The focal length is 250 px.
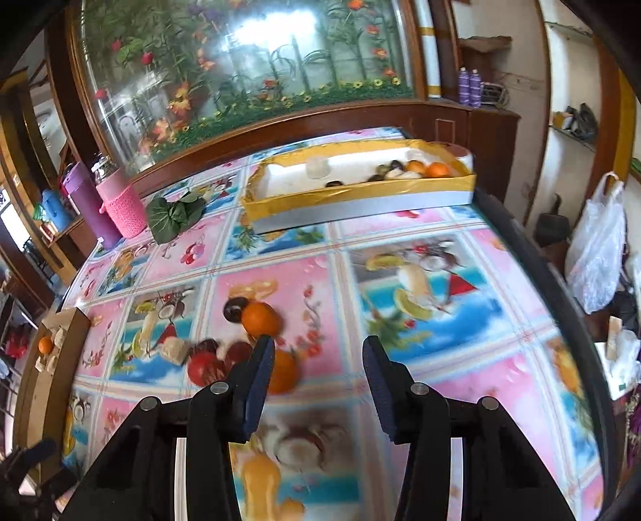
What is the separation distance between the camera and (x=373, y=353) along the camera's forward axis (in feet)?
0.34

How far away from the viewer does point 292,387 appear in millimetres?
168

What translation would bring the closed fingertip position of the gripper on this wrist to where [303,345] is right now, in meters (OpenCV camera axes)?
(-0.012, 0.018, 0.062)

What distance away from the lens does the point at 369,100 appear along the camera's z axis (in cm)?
100.5

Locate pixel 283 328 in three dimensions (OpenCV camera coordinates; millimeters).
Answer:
(-28, 44, 206)

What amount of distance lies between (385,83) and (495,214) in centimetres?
116.9

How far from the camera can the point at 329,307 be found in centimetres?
21.1

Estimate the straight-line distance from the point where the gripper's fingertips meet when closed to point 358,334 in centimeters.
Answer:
6.8

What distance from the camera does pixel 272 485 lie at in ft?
0.39

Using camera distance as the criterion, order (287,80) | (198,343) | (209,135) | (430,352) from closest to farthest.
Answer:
(430,352) < (198,343) < (287,80) < (209,135)

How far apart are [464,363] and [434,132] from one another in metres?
1.34

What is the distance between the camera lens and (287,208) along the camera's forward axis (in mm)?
272

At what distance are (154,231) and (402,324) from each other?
0.40 metres

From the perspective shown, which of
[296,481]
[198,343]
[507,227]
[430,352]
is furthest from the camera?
[507,227]

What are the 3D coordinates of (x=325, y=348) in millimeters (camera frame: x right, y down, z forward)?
(7, 55, 186)

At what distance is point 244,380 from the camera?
0.08 metres

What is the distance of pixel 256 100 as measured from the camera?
100.2 centimetres

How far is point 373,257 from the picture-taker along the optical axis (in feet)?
0.79

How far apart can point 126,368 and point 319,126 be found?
47.72 inches

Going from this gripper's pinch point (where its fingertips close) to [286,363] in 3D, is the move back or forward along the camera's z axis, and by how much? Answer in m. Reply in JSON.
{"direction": "forward", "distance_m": 0.031}

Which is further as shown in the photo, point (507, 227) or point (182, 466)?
point (507, 227)

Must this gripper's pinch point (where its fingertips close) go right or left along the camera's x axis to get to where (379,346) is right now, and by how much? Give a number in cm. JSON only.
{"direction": "right", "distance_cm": 2.8}

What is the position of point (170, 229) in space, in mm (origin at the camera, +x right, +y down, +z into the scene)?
(-247, -79, 356)

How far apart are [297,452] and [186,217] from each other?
0.39 metres

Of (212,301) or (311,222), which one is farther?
(311,222)

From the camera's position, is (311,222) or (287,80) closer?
(311,222)

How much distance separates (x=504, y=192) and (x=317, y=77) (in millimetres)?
1326
